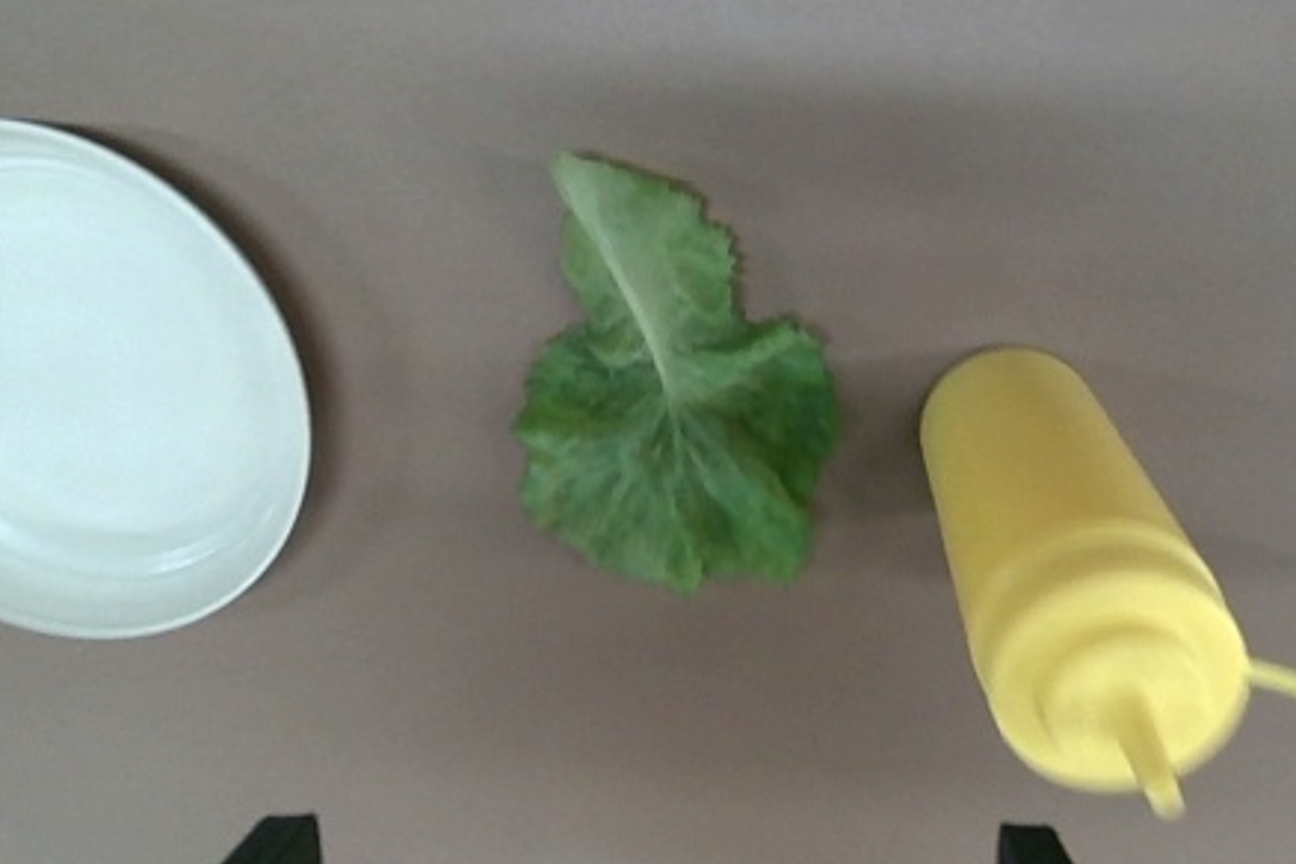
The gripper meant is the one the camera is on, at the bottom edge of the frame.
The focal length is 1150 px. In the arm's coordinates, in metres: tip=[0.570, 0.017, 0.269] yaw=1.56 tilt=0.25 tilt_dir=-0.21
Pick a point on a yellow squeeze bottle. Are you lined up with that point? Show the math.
Yellow squeeze bottle: at (1081, 563)
Going straight down, the gripper lands at: (743, 349)
Offset right in the picture ≈ 0.085 m
Offset up in the picture ≈ -0.012 m
Picture right, in the arm's axes = (cos(yaw), sin(yaw)) = (cos(1.56), sin(1.56)) = (0.011, 1.000)
Picture up, in the arm's axes = (-sin(yaw), cos(yaw)) = (-1.000, 0.011)
Move = offset right × picture right + offset up × picture up = 0.085 × (0.011, 1.000) + (-0.012) × (-1.000, 0.011) = (0.013, 0.085) m
Target = tip + move = (0.570, 0.017) + (0.013, 0.085) = (0.583, 0.102) m
Distance to move = √(0.013² + 0.085²) = 0.086 m
Lined up (within 0.02 m)? 0.086 ≥ 0.02, so no
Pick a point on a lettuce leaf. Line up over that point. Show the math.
Lettuce leaf: at (673, 386)
Going straight down, the gripper lands at: (743, 349)
Offset right in the picture ≈ -0.025 m
Offset up in the picture ≈ -0.014 m
Picture right, in the arm's axes = (cos(yaw), sin(yaw)) = (cos(1.56), sin(1.56)) = (0.011, 1.000)
Picture up, in the arm's axes = (-sin(yaw), cos(yaw)) = (-1.000, 0.011)
Move = offset right × picture right + offset up × picture up = -0.025 × (0.011, 1.000) + (-0.014) × (-1.000, 0.011) = (0.014, -0.025) m
Target = tip + move = (0.570, 0.017) + (0.014, -0.025) = (0.584, -0.008) m
Distance to move = √(0.014² + (-0.025)²) = 0.029 m
Lined up already (within 0.02 m)? 0.029 ≥ 0.02, so no
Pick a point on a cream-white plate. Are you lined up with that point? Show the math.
Cream-white plate: at (34, 374)
Going straight down, the gripper lands at: (743, 349)
Offset right in the picture ≈ -0.269 m
Offset up in the picture ≈ -0.015 m
Picture right, in the arm's axes = (cos(yaw), sin(yaw)) = (cos(1.56), sin(1.56)) = (0.011, 1.000)
Picture up, in the arm's axes = (-sin(yaw), cos(yaw)) = (-1.000, 0.011)
Move = offset right × picture right + offset up × picture up = -0.269 × (0.011, 1.000) + (-0.015) × (-1.000, 0.011) = (0.012, -0.269) m
Target = tip + move = (0.570, 0.017) + (0.012, -0.269) = (0.582, -0.252) m
Distance to move = √(0.012² + (-0.269)²) = 0.269 m
Lined up (within 0.02 m)? 0.269 ≥ 0.02, so no
